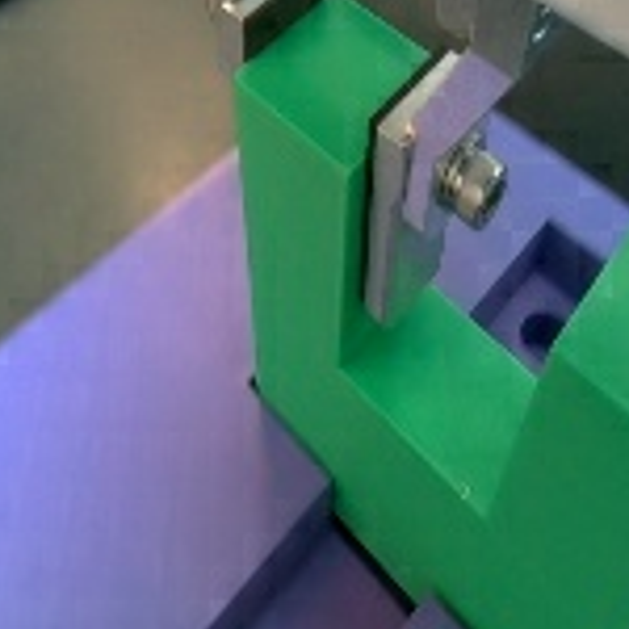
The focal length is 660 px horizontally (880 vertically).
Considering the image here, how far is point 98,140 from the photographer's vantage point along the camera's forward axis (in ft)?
1.08

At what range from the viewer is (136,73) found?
0.35 meters

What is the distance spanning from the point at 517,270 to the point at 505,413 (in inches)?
3.42

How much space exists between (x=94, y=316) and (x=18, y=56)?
0.21m

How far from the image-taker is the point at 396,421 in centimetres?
14.6

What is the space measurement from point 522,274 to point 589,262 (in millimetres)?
22

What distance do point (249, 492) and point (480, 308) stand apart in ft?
0.29

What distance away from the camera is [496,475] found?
141mm

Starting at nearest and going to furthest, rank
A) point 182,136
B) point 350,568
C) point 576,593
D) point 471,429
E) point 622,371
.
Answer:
point 622,371 < point 576,593 < point 471,429 < point 350,568 < point 182,136

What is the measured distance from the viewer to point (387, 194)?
0.400 feet

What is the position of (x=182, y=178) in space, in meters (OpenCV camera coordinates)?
(-0.063, -0.049, 0.314)

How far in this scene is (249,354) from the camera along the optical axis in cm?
19.8

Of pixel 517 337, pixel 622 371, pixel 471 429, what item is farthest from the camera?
pixel 517 337

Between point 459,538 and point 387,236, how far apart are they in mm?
56

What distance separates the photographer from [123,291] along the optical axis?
0.689 feet

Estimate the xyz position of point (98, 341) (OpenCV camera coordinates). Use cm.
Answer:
(-6.6, 0.6, 20.0)

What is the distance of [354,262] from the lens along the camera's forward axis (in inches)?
5.31

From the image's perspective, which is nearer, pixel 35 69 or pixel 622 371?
pixel 622 371

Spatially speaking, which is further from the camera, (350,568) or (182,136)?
(182,136)

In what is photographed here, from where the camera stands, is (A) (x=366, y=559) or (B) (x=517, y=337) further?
(B) (x=517, y=337)

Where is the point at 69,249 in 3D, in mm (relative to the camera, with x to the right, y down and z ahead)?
(-110, -22, 291)

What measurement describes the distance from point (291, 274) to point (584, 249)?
12.2cm

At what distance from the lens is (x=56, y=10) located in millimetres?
385
